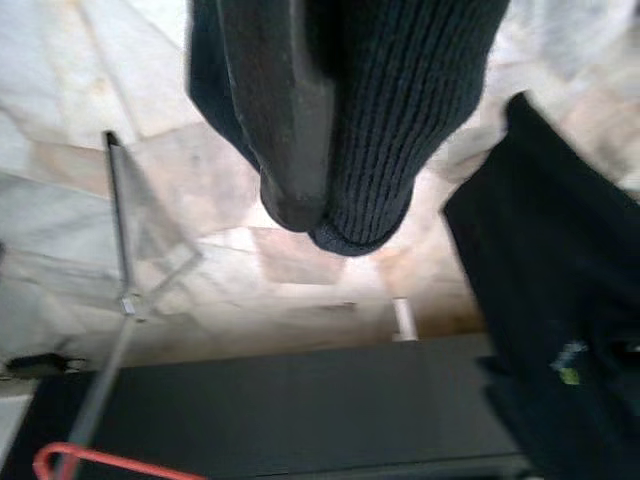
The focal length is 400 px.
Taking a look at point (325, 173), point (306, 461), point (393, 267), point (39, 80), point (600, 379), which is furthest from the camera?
point (393, 267)

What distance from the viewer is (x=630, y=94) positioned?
82.4 centimetres

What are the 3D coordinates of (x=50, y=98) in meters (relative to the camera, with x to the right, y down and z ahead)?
(-0.531, -0.295, 0.781)

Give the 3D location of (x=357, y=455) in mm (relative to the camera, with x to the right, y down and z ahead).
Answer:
(91, 486, 921)

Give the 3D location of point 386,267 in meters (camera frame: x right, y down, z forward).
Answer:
(0.205, 0.061, 1.201)

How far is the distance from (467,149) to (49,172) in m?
0.95

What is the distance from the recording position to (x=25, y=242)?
41.17 inches

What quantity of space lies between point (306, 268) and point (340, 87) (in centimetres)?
112.7

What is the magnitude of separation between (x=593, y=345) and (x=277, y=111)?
544 mm

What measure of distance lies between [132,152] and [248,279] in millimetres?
501

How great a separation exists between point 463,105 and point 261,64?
0.113 feet

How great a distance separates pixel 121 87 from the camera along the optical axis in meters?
0.77

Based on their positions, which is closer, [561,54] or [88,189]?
[561,54]

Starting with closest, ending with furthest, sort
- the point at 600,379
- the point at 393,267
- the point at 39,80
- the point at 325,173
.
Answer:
the point at 325,173 → the point at 600,379 → the point at 39,80 → the point at 393,267

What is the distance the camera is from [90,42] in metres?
0.71

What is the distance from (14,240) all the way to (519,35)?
4.175 feet

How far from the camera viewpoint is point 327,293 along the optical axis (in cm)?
128.4

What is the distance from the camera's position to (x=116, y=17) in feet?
2.23

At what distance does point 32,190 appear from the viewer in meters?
0.93

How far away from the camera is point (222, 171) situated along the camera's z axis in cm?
91.4

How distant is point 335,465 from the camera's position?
2.993 ft

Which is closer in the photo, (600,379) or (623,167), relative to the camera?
(600,379)

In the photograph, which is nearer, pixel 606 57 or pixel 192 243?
pixel 606 57
